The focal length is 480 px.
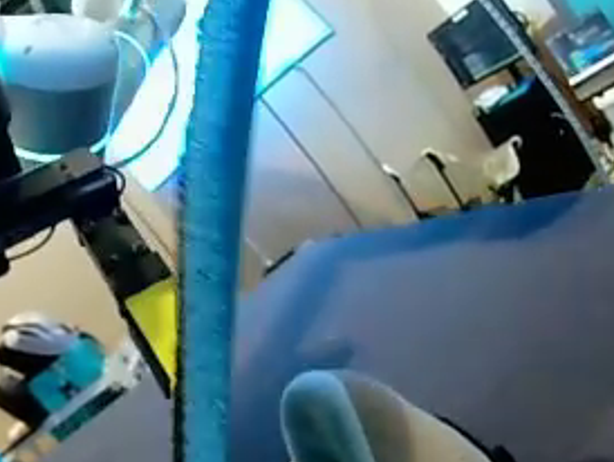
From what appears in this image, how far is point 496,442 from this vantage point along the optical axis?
0.207m

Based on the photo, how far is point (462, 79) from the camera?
247.9 centimetres

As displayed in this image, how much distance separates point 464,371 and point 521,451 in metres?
0.090

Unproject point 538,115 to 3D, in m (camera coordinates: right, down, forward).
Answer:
(1.196, -0.599, 2.138)

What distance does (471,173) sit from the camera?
6.434 ft

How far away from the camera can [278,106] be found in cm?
219.2

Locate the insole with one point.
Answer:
(211,211)

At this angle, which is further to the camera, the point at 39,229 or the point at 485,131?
the point at 485,131

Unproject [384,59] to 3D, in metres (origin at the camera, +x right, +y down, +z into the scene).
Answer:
(0.445, -0.882, 2.350)

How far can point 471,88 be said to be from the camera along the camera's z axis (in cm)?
248.6

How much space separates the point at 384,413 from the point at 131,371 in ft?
6.384

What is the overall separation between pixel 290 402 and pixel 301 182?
2.105 meters

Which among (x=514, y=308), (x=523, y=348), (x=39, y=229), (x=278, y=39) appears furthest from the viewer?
(x=278, y=39)

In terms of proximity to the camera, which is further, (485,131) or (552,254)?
(485,131)

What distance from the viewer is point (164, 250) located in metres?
2.184

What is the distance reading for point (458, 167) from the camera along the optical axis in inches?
76.15

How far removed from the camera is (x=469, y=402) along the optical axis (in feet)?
0.822

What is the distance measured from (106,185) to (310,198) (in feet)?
6.681
